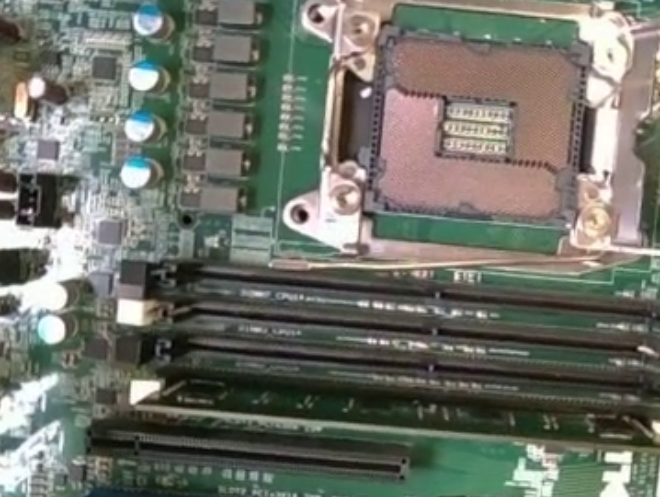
In this photo, does the CPU socket seen at (473, 129) lie less than 29 cm from the point the shot was taken from? (yes/no)

Yes

In this photo, does the ram seen at (418, 405) lie less than 25 cm from the point the shot was taken from? (yes/no)

Yes

In this photo, does the spot at (118, 420) lie less than 50 cm from the point the shot was taken from? (yes/no)

Yes

In this photo, does the spot at (30, 415) lie less than 30 cm from the point the shot was taken from? (yes/no)

Yes

In this photo, does the spot at (254, 470) lie less than 9 cm from the point the shot was taken from? (yes/no)

No

In this photo, does the spot at (252, 389) lie less than 9 cm from the point the shot was taken from? (yes/no)

No

